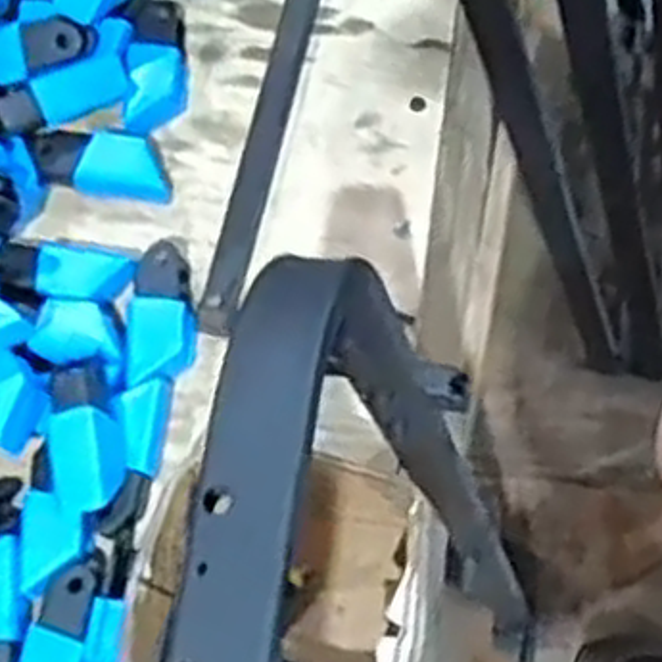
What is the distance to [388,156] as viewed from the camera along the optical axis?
77.8 cm

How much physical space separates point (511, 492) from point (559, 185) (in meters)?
0.479

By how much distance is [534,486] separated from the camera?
56.10 inches

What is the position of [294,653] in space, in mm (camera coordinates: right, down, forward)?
(-18, 166, 685)

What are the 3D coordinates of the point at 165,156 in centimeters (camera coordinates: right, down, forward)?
(-10.1, -10.7, 80.1)

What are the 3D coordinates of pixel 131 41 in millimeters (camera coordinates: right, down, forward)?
(-122, -178, 800)

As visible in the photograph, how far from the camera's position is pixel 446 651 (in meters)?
1.370

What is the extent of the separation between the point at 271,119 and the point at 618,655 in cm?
81.9

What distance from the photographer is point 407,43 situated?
2.664ft

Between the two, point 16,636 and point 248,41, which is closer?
point 16,636

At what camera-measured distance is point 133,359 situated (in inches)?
28.83

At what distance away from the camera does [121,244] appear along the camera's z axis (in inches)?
30.76

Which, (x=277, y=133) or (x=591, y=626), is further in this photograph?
(x=591, y=626)

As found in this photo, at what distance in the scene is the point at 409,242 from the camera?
0.755m

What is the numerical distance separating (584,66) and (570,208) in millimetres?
236

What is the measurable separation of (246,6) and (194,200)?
0.461 ft

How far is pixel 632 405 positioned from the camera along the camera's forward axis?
56.93 inches

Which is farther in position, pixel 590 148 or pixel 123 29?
pixel 590 148

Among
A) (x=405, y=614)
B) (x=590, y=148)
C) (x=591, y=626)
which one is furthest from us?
(x=591, y=626)

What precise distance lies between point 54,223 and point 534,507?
0.783 m

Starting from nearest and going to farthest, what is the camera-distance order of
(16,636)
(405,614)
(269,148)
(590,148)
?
(405,614)
(16,636)
(269,148)
(590,148)

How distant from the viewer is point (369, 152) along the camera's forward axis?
782mm

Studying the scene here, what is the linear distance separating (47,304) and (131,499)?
0.422ft
